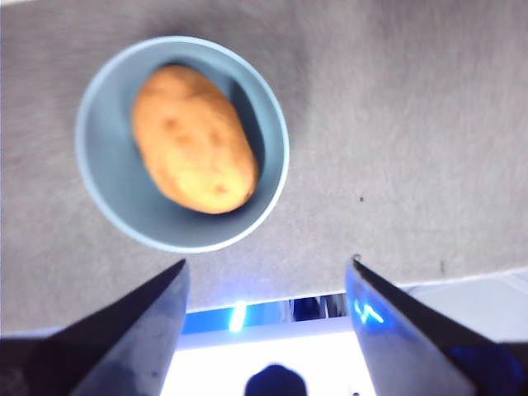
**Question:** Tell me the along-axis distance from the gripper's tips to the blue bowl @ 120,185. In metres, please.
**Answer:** 0.105 m

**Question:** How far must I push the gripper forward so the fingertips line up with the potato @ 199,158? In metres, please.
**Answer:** 0.085 m

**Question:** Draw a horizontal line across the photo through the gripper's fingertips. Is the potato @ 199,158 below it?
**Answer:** no

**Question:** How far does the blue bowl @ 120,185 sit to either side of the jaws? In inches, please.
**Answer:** 3.7 in to the left

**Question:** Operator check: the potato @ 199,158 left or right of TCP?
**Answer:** left

